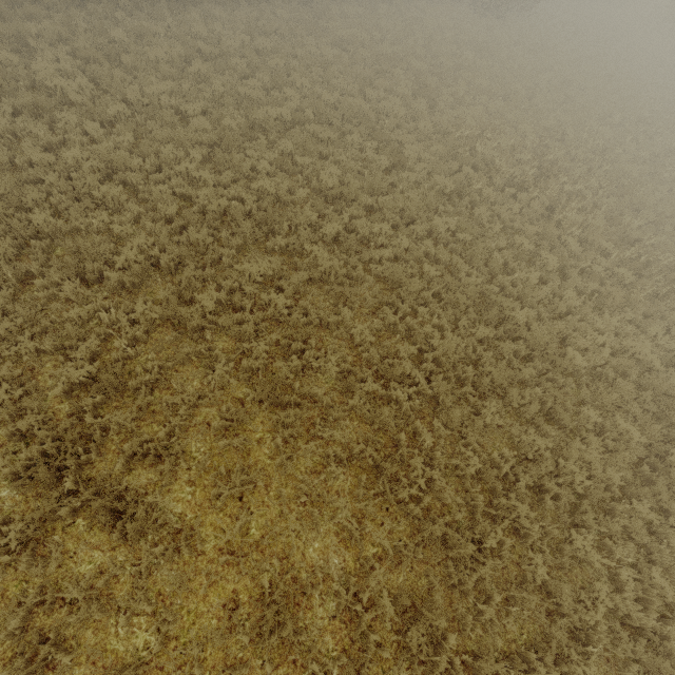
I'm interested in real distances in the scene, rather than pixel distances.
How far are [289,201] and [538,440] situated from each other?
837cm

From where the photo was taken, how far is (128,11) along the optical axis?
1364cm

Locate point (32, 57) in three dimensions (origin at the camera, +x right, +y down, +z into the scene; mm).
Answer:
(-9817, -9003, 10852)

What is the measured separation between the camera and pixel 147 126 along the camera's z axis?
9938 mm

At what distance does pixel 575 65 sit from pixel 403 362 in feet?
95.5

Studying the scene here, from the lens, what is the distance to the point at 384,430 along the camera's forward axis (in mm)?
6652

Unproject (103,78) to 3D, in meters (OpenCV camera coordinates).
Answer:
(-7.12, -7.89, 10.29)

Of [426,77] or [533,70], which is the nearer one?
[426,77]

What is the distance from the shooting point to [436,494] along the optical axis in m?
6.12

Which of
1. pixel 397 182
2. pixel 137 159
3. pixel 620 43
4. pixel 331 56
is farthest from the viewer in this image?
pixel 620 43

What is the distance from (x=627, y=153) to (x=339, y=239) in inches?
685

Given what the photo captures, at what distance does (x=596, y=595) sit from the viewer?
5426 mm

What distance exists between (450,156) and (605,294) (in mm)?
7304

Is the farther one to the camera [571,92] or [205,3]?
[571,92]

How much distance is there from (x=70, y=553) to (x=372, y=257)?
8.16 meters

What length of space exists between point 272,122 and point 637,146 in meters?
18.6

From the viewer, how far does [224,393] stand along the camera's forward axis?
6379 mm

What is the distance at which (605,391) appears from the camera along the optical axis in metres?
7.58

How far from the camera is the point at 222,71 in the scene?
41.1ft

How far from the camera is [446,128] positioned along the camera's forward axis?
14.1m

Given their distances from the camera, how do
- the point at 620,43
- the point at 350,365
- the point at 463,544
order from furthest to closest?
the point at 620,43 → the point at 350,365 → the point at 463,544

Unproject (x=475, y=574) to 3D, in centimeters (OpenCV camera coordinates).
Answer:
(217, 374, 533)

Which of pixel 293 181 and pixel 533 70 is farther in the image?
pixel 533 70
